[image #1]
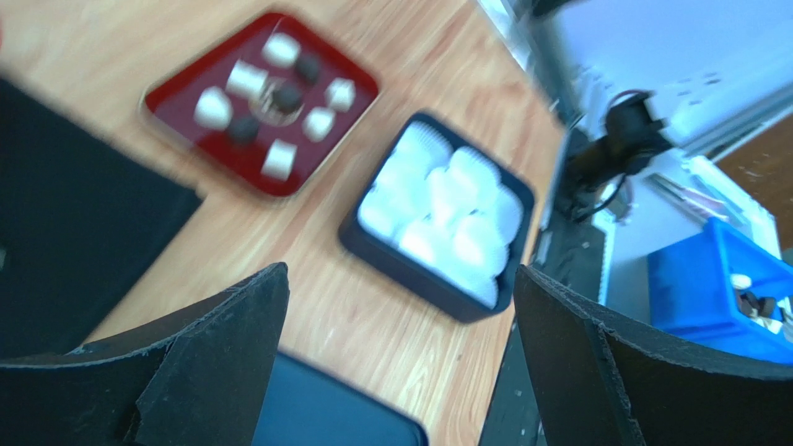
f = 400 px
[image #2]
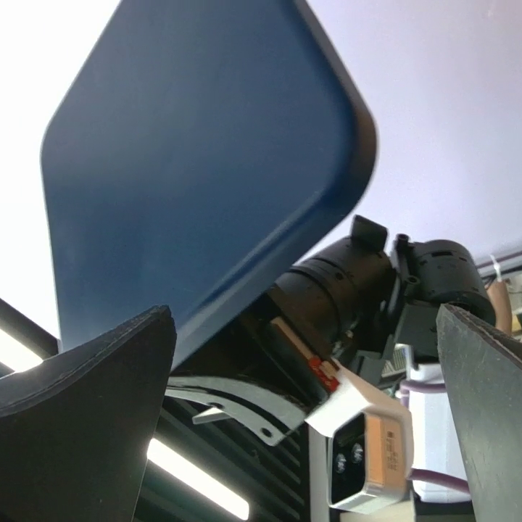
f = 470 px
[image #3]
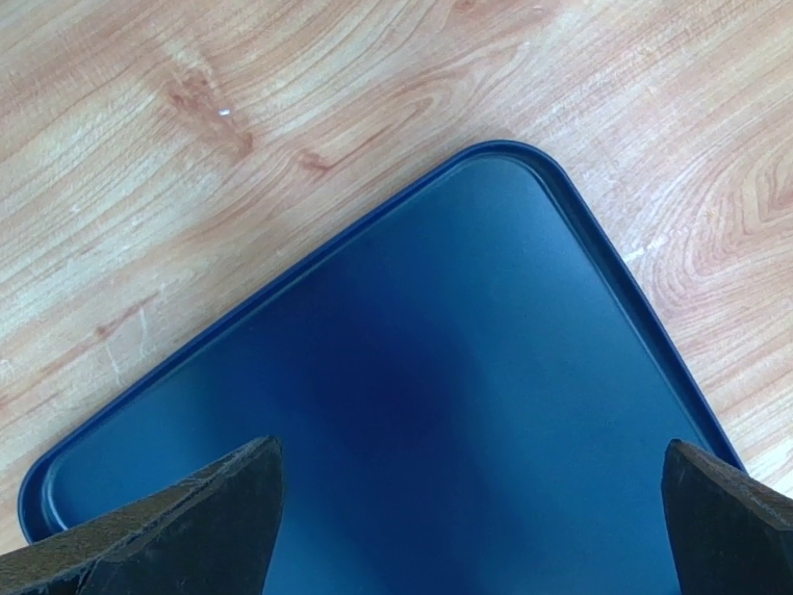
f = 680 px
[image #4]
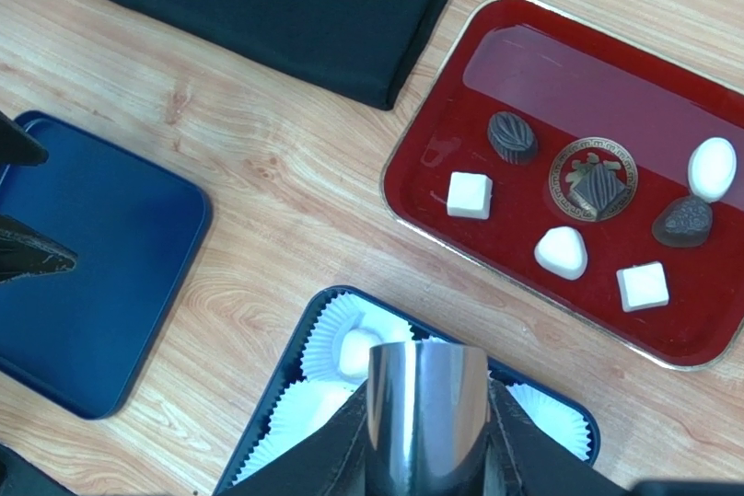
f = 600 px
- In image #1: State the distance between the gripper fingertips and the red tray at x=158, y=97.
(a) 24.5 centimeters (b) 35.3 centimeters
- b
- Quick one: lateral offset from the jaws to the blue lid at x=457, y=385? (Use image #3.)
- 0.5 centimeters left.
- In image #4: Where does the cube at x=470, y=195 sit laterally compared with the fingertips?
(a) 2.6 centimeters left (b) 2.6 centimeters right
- b
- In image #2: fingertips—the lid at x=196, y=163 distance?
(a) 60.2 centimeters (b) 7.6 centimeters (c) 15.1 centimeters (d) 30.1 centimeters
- b
